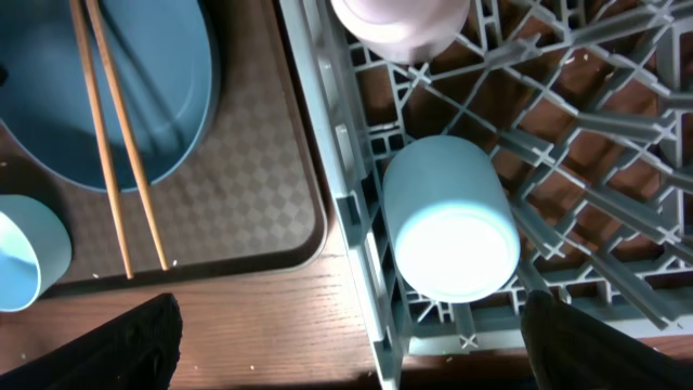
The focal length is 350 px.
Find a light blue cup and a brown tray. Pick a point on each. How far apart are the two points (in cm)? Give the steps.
Light blue cup: pixel (448, 217), depth ≈ 17.7 cm
Brown tray: pixel (239, 209), depth ≈ 31.9 cm
Offset in the image plane ≈ 14.7 cm
Depth offset = 31.9 − 17.7 = 14.2 cm
Total distance = √(offset in the image plane² + depth offset²) = √(14.7² + 14.2²) = 20.4 cm
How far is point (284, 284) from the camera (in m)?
0.34
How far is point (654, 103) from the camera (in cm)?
23.7
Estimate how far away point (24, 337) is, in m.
0.42
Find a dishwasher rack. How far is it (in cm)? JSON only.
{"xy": [417, 325], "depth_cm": 30.5}
